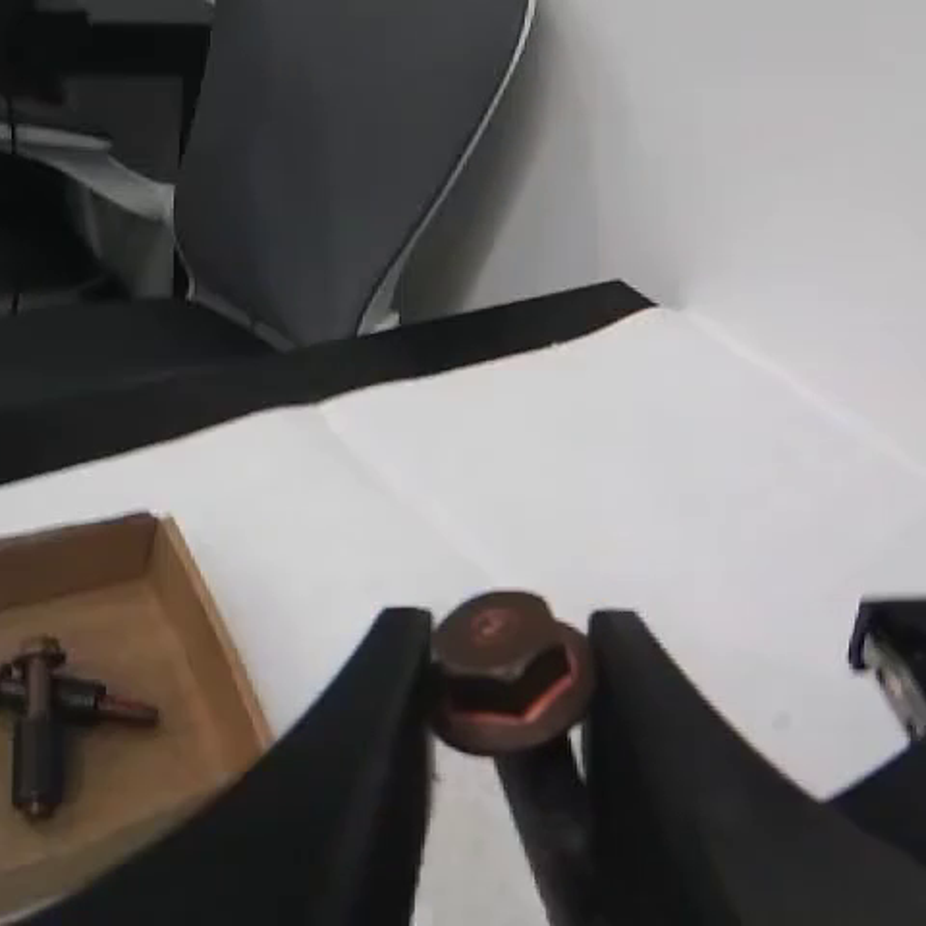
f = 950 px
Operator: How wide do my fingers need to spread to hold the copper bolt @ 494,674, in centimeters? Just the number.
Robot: 1.6
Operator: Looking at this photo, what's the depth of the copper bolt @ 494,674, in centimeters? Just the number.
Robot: 9.9
